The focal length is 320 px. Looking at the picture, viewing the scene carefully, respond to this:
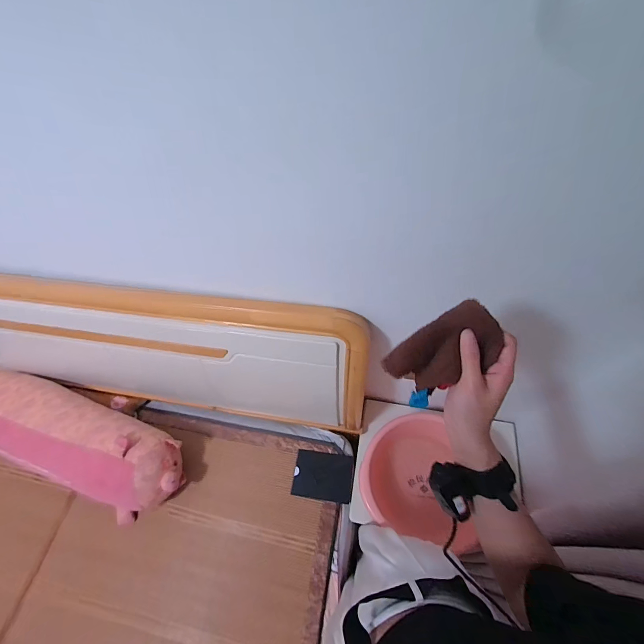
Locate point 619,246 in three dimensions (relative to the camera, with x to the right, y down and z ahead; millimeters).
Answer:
(434, -109, 463)

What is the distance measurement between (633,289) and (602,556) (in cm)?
37.0

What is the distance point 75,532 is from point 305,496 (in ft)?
2.362

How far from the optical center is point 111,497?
986mm

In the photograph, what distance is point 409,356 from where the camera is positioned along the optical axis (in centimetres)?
39.0

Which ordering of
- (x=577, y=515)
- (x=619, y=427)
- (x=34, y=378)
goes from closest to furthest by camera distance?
(x=577, y=515), (x=619, y=427), (x=34, y=378)

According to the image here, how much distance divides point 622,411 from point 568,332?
0.181 meters

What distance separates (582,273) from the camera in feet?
1.808

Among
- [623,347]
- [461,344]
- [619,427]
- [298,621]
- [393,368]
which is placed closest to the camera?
[461,344]

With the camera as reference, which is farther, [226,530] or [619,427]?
[226,530]

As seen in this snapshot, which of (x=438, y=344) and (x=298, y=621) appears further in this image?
(x=298, y=621)

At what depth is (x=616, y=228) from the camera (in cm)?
45.9

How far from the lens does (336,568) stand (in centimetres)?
88.8

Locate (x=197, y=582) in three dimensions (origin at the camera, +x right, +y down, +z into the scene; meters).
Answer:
(-0.366, 0.767, 0.914)

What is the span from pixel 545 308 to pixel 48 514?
1.694 m

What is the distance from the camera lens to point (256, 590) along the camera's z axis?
89.5 centimetres

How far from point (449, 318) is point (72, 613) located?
130.7 centimetres

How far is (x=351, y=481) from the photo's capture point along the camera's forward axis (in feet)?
3.261

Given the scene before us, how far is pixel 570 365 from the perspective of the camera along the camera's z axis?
68.3 cm

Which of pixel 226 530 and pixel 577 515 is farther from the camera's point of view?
pixel 226 530

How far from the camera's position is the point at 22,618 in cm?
89.0

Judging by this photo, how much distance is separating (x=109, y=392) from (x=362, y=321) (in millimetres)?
1063

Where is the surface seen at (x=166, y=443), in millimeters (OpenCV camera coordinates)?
(-478, 376, 962)
